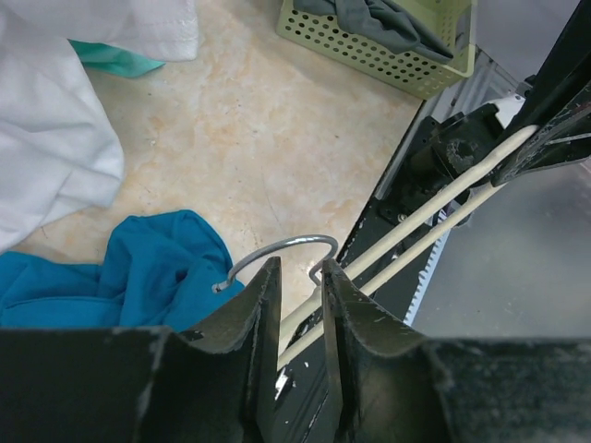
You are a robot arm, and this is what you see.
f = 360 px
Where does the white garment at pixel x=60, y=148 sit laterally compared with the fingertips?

202 millimetres left

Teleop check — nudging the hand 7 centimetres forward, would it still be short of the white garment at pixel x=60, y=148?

yes

